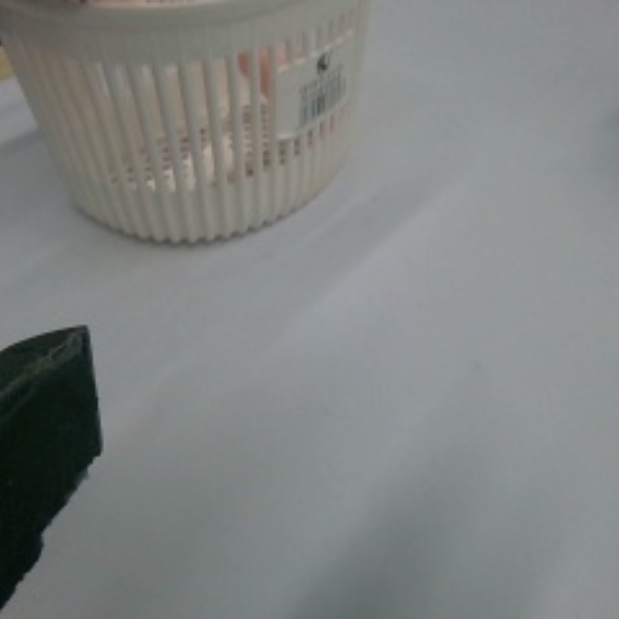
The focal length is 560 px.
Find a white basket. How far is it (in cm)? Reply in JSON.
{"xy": [192, 94], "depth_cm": 19.1}
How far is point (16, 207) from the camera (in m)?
0.262
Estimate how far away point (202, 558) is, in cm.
16.1
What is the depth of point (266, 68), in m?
0.201
